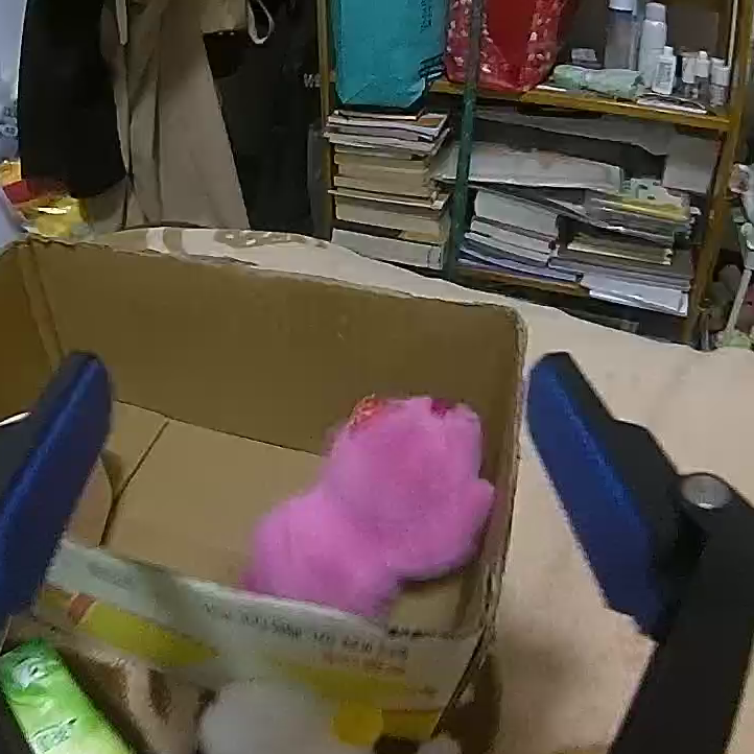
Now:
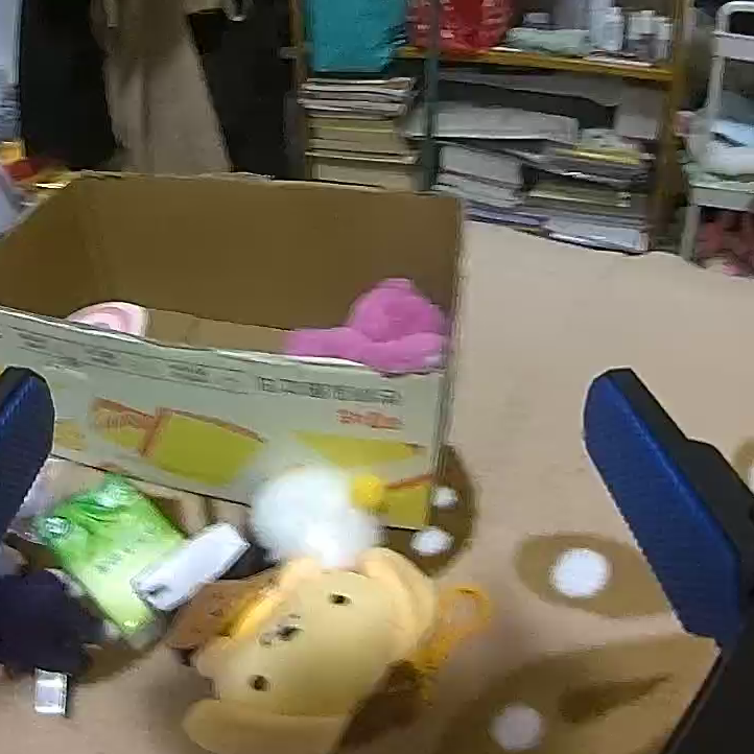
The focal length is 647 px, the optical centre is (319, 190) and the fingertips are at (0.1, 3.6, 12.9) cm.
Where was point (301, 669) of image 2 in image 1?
out of view
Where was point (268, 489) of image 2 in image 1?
[229, 704]
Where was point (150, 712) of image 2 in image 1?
out of view
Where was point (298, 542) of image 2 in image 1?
out of view
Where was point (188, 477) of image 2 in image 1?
[131, 652]
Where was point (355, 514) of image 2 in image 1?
[341, 746]
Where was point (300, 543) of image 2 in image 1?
out of view
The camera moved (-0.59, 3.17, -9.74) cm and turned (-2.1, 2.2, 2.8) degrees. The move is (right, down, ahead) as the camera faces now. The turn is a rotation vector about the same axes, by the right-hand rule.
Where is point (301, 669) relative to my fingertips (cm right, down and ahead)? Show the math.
In image 1: out of view, so can't triangulate
Depth by eye ~ 18.5 cm
Right of the camera ~ -0.7 cm
Down from the camera ~ 17.2 cm
From the fingertips = (right, down, depth) - fingertips = (-0.7, 17.2, 18.5) - (0.1, 3.6, 12.9) = (-0.8, 13.6, 5.6) cm
Is that point where the fingertips would close? no
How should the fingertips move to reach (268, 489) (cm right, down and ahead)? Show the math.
In image 1: (229, 704)
Lens distortion: too large to triangulate
Depth by eye ~ 26.8 cm
Right of the camera ~ -2.3 cm
Down from the camera ~ 13.5 cm
From the fingertips = (right, down, depth) - fingertips = (-2.3, 13.5, 26.8) - (0.1, 3.6, 12.9) = (-2.4, 9.9, 13.9) cm
Is that point where the fingertips would close? no
